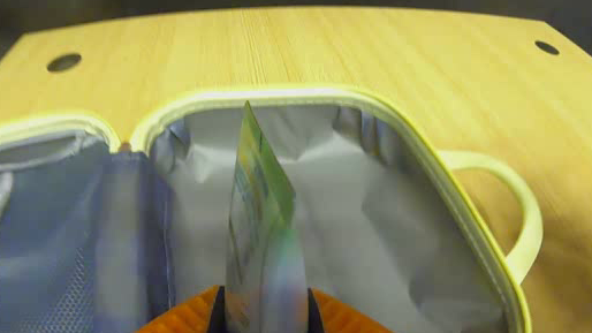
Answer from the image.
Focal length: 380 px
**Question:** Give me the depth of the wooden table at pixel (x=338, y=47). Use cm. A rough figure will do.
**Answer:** Around 54 centimeters.

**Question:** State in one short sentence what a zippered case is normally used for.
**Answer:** It is used for storing and carrying belongings.

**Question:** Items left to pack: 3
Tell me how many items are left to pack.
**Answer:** 3 items left

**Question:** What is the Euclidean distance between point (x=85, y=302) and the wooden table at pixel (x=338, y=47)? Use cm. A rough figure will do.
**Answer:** Around 50 centimeters.

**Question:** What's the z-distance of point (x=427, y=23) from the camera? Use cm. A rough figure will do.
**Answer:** Around 64 centimeters.

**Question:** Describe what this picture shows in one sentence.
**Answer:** An open case with a grey lining and pale yellow-green edging lies on a light wooden surface, with a thin, shiny, colourful item and orange gripper fingers in front of it.

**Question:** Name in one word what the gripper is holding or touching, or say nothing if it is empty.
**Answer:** Packet

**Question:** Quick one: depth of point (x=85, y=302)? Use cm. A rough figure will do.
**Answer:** Around 21 centimeters.

